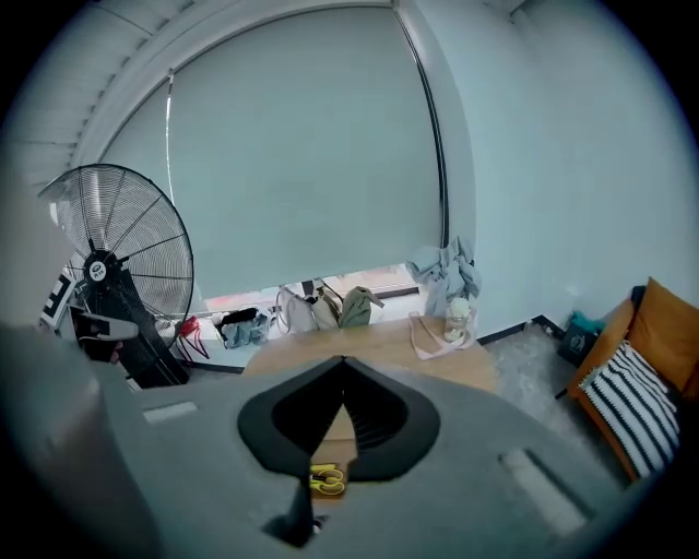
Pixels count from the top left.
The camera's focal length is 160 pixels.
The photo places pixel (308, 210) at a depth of 85.1 centimetres.
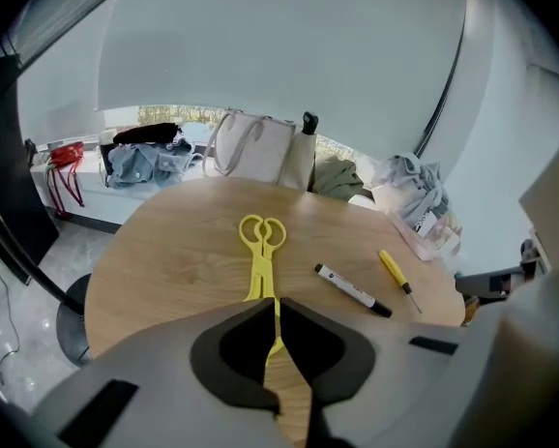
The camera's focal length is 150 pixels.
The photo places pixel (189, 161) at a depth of 47.8 centimetres.
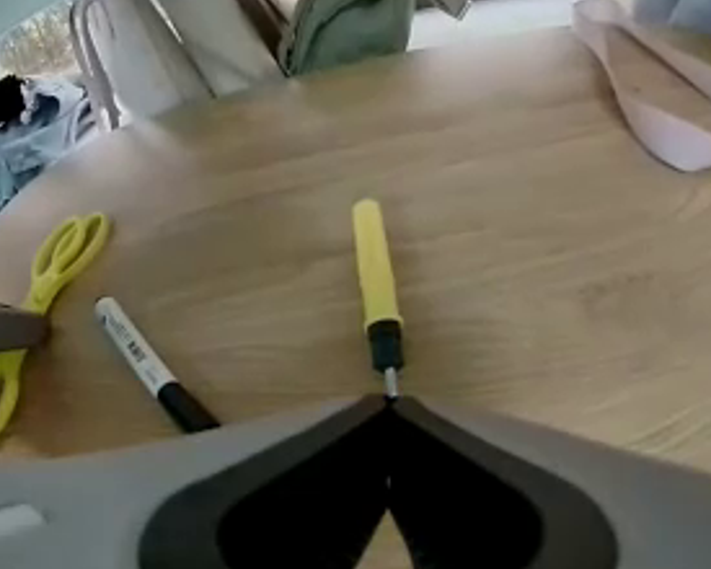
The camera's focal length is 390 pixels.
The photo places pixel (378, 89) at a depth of 35.4 centimetres.
